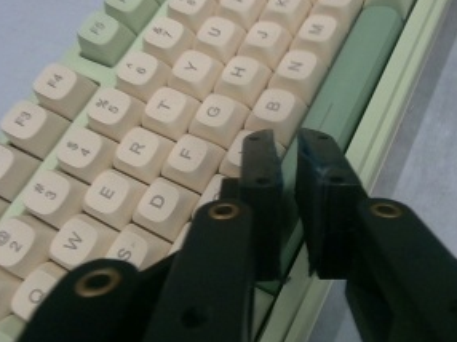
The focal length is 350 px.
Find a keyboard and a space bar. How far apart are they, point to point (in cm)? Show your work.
Keyboard: pixel (195, 67), depth ≈ 13.3 cm
Space bar: pixel (347, 88), depth ≈ 12.1 cm
Gap in the image plane ≈ 5.7 cm
Depth gap = 13.3 − 12.1 = 1.2 cm
Distance = √(gap in the image plane² + depth gap²) = √(5.7² + 1.2²) = 5.8 cm
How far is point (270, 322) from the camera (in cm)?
10.1
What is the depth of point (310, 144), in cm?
9.7
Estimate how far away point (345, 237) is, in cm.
8.3
